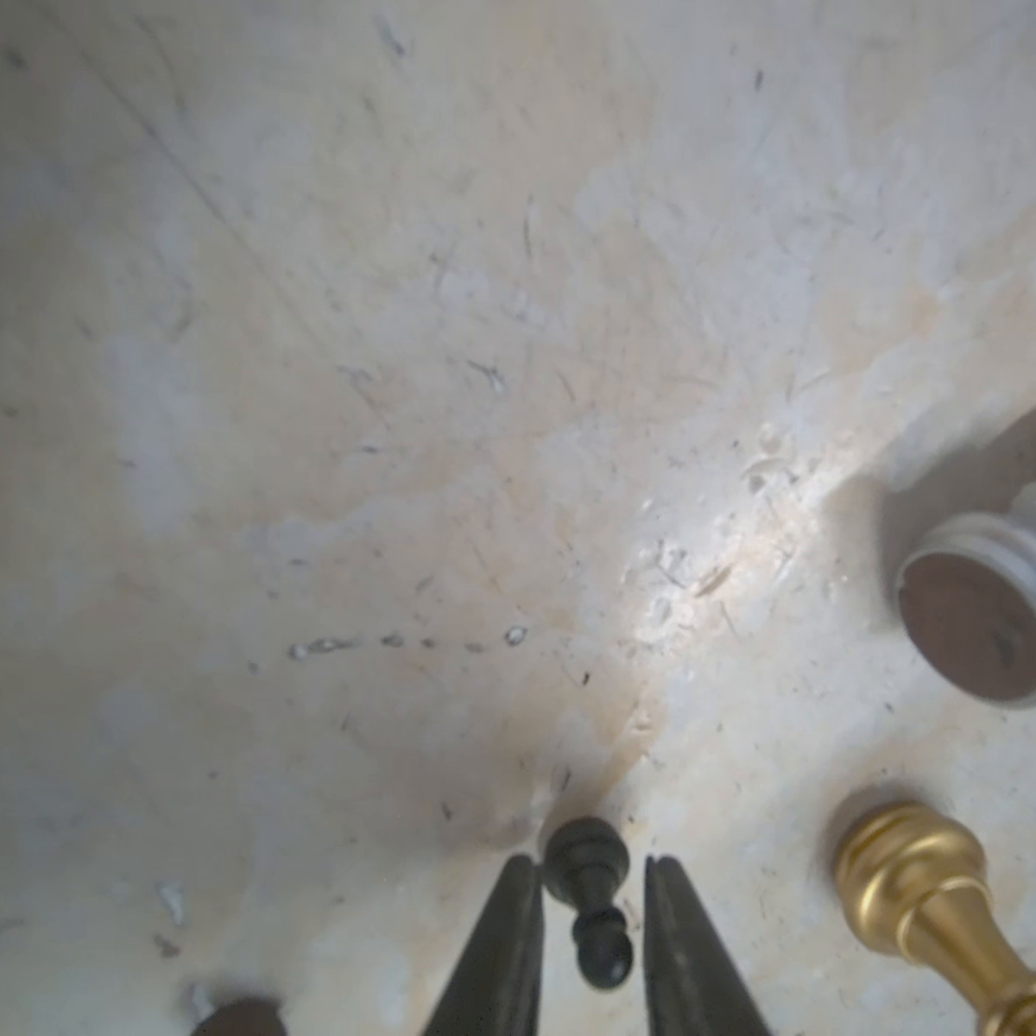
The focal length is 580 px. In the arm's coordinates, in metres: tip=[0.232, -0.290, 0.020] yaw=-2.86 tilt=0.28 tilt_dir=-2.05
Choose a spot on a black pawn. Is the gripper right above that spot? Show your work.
Black pawn: at (584, 900)
Going straight down, the gripper lands at: (570, 866)
Error right in the picture ≈ 0.001 m
Error up in the picture ≈ -0.002 m
Picture right, in the arm's axes = (cos(yaw), sin(yaw)) = (cos(-2.86), sin(-2.86)) = (-0.961, -0.278)
Picture up, in the arm's axes = (-sin(yaw), cos(yaw)) = (0.278, -0.961)
Move = error right × picture right + error up × picture up = 0.001 × (-0.961, -0.278) + (-0.002) × (0.278, -0.961) = (-0.002, 0.002) m
Target = tip + move = (0.232, -0.290) + (-0.002, 0.002) = (0.230, -0.288) m
Distance to move = √((-0.002)² + 0.002²) = 0.003 m
Lined up (within 0.02 m)? 0.003 < 0.02, so yes
